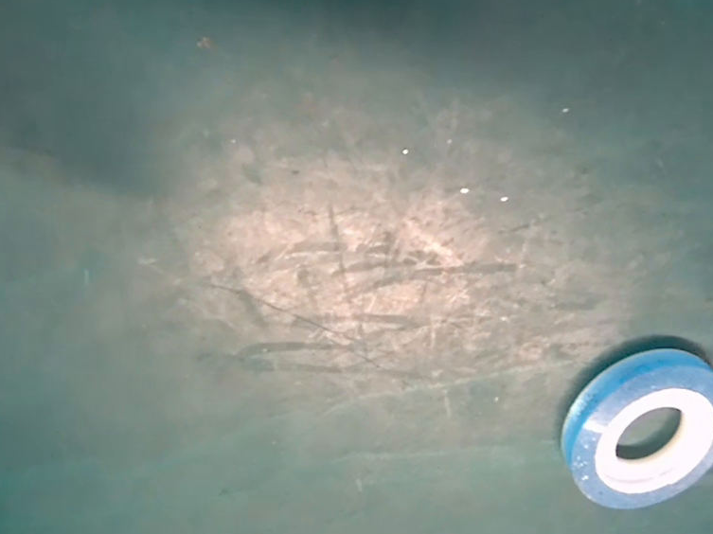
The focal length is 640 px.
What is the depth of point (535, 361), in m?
0.185
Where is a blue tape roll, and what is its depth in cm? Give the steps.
Position in the image: (655, 380)
Edges: (583, 492), (709, 366)
Apparent size = sqrt((709 - 583)^2 + (492 - 366)^2) = 178 px
Actual size ≈ 5.4 cm
Depth = focal length * actual size / apparent size = 640 * 5.4 / 178 = 19.4 cm
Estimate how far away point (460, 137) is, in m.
0.151
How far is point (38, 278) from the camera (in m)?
0.148
